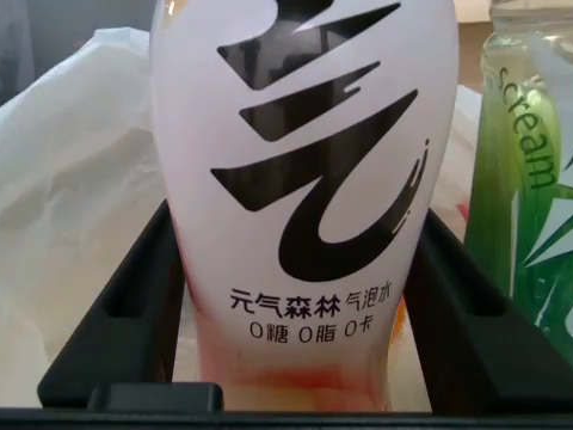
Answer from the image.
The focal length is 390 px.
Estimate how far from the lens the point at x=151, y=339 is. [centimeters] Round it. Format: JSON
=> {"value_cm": 7}
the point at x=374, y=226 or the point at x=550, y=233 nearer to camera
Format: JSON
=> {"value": "point at x=374, y=226"}
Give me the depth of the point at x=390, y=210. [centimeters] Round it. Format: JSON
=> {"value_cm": 8}
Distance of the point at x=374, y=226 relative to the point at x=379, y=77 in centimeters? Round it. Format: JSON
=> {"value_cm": 3}
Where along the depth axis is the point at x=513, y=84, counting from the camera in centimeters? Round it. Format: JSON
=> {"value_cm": 10}
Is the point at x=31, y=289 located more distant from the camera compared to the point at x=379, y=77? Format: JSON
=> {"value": true}
